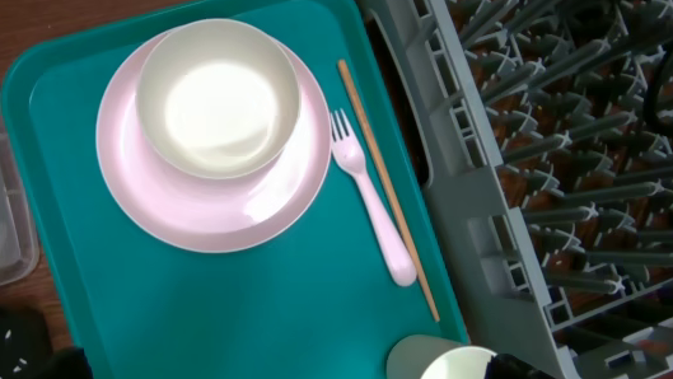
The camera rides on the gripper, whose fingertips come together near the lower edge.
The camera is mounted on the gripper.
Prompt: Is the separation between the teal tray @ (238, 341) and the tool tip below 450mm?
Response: yes

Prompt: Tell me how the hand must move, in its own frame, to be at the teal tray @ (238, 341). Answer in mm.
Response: 41mm to the left; 167mm down; 194mm forward

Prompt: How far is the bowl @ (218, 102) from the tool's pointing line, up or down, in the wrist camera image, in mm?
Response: 12mm up

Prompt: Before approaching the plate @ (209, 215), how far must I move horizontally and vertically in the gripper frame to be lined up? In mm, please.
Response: 65mm to the left; 71mm down

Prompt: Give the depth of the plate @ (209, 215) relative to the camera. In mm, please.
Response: about 340mm

